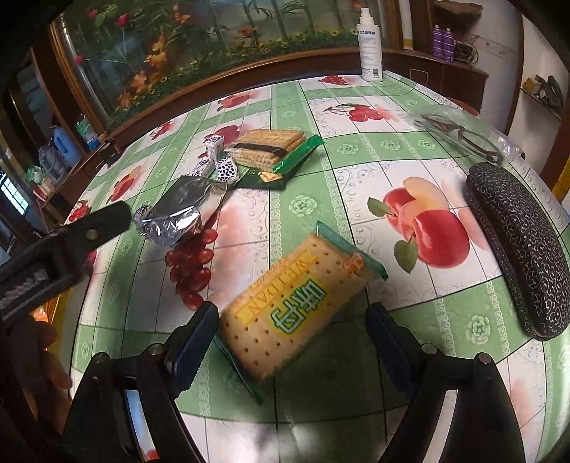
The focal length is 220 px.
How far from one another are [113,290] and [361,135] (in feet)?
1.06

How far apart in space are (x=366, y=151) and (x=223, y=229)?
15.7 centimetres

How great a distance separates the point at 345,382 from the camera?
0.331 ft

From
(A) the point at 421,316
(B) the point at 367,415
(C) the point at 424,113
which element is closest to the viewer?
(B) the point at 367,415

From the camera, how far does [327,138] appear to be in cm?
22.6

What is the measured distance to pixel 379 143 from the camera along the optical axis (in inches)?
8.07

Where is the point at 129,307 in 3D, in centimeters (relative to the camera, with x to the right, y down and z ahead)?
(-14.8, 5.7, 15.6)

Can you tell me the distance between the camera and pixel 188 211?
6.37 inches

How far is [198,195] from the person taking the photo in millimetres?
171

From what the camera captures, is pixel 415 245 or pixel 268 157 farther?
pixel 268 157

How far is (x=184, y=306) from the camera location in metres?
0.14

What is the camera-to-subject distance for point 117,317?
152 millimetres

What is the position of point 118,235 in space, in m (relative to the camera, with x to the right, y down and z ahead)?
(-0.098, -0.006, 0.096)

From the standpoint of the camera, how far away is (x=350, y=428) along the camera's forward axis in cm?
8.5

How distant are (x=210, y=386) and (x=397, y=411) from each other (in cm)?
11.2

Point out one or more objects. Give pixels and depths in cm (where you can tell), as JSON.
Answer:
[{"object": "fruit-print green tablecloth", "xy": [356, 156], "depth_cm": 19.8}, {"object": "crumpled silver foil bag", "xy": [177, 213], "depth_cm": 16.2}, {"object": "white spray bottle", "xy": [370, 38]}, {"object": "long dark patterned glasses case", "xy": [516, 245]}]

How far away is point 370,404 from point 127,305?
209mm

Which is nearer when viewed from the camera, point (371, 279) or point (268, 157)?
point (371, 279)
